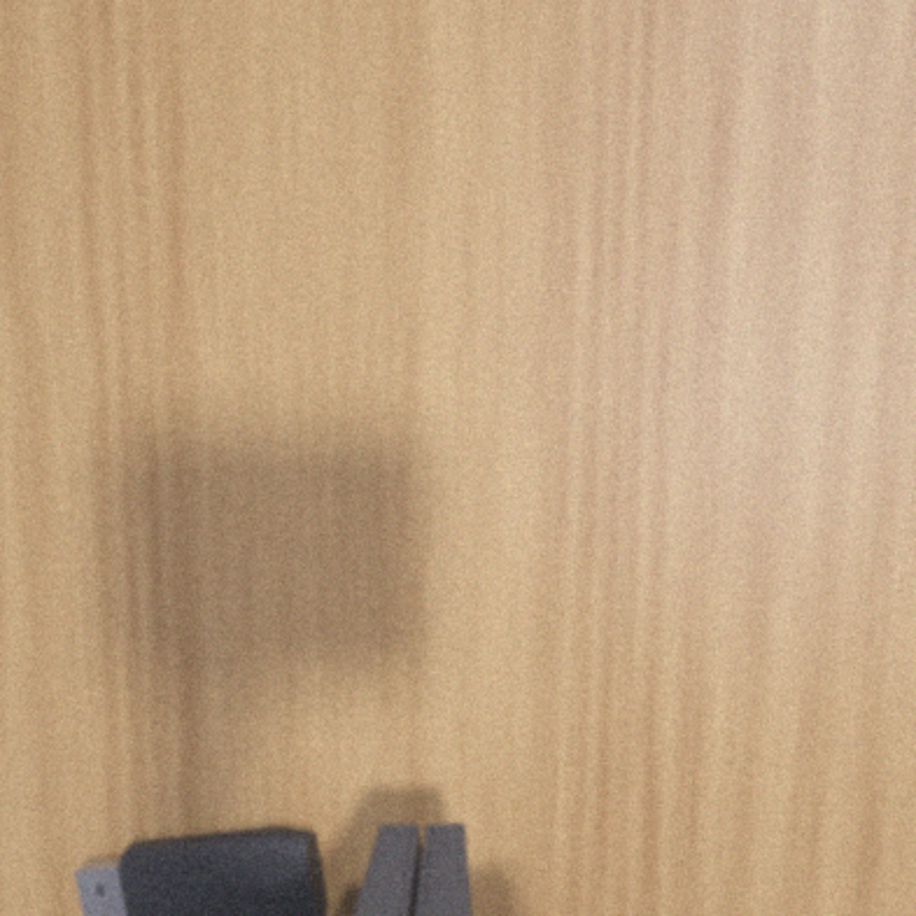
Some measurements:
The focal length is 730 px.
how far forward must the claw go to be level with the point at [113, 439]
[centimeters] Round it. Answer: 5 centimeters along the approach axis.
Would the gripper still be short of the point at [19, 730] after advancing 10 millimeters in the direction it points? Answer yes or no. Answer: Yes
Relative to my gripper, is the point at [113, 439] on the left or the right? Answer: Left, I think.
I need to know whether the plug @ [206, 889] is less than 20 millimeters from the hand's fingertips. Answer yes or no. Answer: No
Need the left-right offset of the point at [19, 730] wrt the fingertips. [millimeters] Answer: Estimate: 77 millimeters left.
